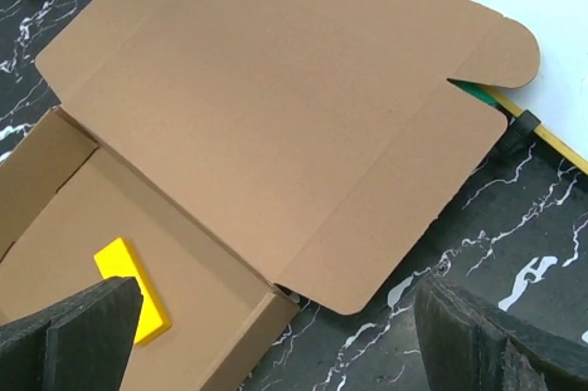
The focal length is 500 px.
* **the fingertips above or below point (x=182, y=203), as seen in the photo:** below
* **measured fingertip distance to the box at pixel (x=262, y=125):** 22.6 cm
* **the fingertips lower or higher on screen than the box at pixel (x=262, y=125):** lower
